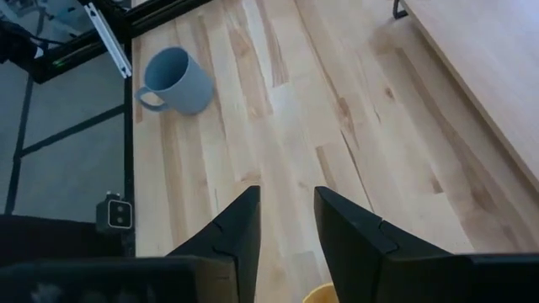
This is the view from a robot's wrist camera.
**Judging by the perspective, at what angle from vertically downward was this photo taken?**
27°

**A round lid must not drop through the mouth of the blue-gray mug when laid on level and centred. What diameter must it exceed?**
3 inches

